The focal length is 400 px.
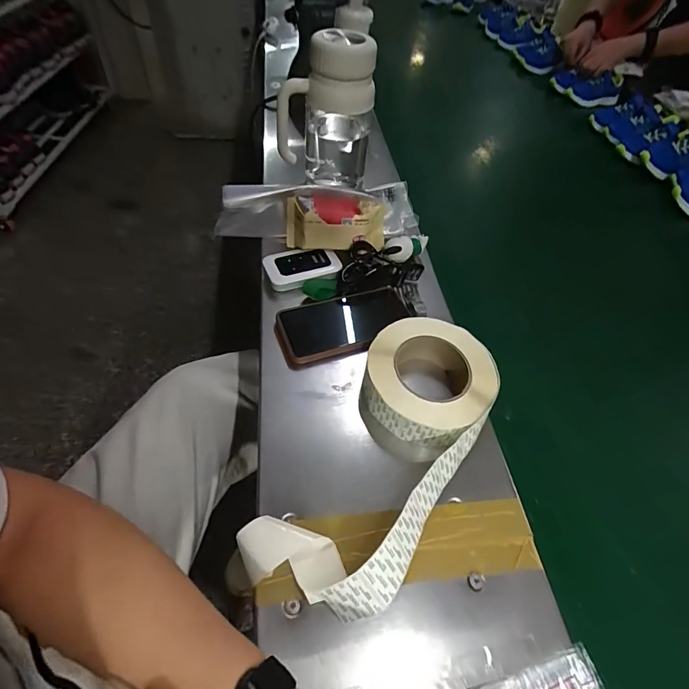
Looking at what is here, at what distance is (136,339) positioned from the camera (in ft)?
4.247

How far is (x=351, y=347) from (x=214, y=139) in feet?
6.394

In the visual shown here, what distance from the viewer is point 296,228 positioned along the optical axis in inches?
21.62

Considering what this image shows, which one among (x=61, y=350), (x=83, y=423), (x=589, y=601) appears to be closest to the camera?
(x=589, y=601)

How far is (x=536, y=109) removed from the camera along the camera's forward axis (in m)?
1.199

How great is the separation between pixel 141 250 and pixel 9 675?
1438mm

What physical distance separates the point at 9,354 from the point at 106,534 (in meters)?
1.355

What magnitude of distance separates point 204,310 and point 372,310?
1.003 m

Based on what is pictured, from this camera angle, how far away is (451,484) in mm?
380

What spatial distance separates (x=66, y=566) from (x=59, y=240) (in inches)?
61.88

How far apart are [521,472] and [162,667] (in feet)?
1.408

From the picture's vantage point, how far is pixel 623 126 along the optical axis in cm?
96.6

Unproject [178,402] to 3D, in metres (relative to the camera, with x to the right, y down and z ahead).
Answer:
(-0.209, 0.073, 0.505)

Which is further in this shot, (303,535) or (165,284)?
(165,284)

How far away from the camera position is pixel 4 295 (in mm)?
1323

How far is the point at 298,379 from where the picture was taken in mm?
442

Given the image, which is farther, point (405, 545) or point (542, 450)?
point (542, 450)

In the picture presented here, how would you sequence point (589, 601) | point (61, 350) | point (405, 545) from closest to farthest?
1. point (405, 545)
2. point (589, 601)
3. point (61, 350)

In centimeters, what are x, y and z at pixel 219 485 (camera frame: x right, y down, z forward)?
(-16.9, 19.0, 54.1)

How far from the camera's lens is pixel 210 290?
4.525ft

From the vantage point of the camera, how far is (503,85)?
136.5 cm

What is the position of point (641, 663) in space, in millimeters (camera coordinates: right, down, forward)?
(302, 325, 409)

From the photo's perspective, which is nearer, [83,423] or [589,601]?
[589,601]
